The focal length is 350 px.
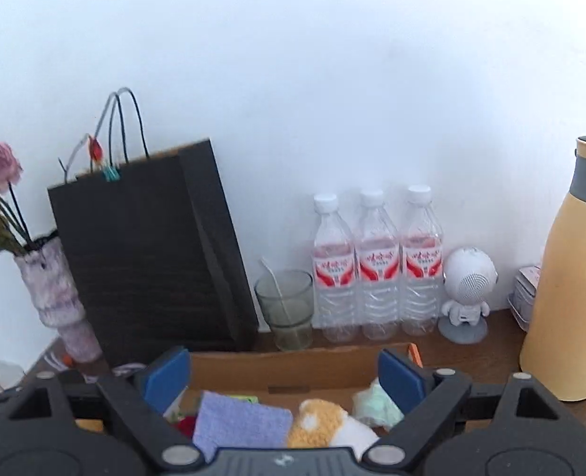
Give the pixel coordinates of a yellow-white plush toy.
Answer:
[329,422]

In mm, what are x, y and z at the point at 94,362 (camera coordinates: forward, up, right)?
(554, -226, -374)

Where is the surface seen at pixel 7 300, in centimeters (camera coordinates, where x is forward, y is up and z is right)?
(66.9, -14.1, -73.1)

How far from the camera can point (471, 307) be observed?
1.553 ft

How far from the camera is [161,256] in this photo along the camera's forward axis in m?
0.43

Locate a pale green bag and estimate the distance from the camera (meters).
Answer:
[376,404], 0.333 meters

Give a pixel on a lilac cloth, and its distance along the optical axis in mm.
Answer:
(239, 422), 326 mm

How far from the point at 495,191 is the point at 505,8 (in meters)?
0.28

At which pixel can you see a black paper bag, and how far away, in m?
(152,250), 0.431 m

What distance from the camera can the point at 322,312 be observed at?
51.2cm

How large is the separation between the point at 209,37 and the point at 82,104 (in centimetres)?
23.9

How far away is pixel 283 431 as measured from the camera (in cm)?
31.8

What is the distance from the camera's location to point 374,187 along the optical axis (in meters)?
0.48

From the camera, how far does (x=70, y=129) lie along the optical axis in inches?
19.23

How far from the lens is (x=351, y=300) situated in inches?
19.46

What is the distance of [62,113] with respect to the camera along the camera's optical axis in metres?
0.48

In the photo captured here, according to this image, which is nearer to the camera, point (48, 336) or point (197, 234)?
point (197, 234)

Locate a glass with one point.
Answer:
(286, 309)

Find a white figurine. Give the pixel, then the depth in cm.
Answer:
(468, 297), 45.3 cm

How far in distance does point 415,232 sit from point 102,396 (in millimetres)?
439

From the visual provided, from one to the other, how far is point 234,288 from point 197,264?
89 millimetres

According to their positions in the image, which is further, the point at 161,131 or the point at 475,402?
the point at 161,131

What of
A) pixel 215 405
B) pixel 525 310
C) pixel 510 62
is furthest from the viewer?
pixel 525 310
